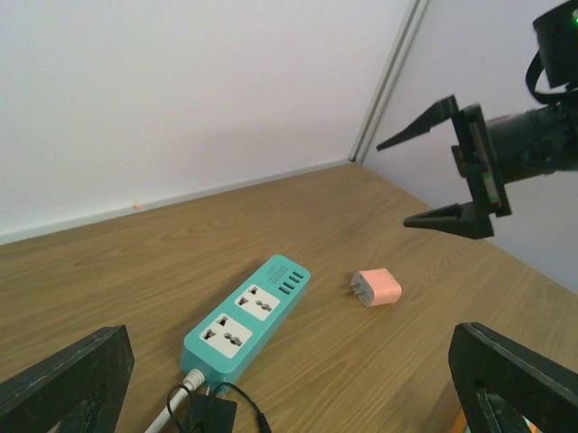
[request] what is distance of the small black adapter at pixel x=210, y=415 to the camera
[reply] 9.6 inches or so.
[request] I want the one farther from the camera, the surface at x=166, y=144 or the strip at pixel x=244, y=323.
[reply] The farther one is the surface at x=166, y=144.
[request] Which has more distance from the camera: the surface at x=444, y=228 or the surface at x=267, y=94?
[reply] It's the surface at x=267, y=94.
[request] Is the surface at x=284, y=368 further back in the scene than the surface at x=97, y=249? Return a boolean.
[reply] false
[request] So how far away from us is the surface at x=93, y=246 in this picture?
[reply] Looks like 14.9 inches.
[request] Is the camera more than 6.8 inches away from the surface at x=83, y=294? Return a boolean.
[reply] true
